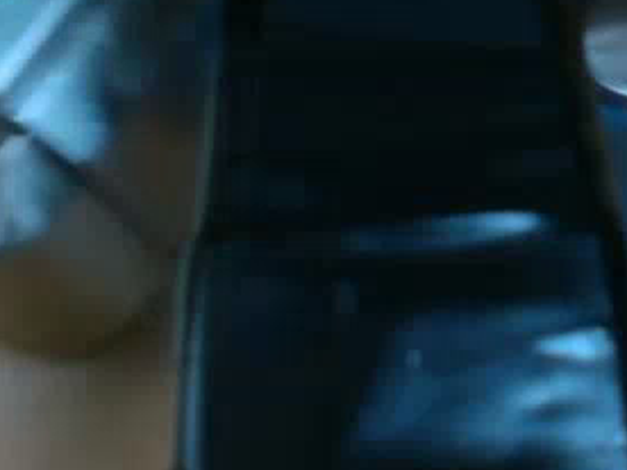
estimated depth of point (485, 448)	0.075 m.
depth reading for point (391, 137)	0.079 m.
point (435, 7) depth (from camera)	0.081 m.
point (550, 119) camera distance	0.080 m.
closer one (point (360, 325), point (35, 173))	Point (360, 325).
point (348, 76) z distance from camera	0.080 m.
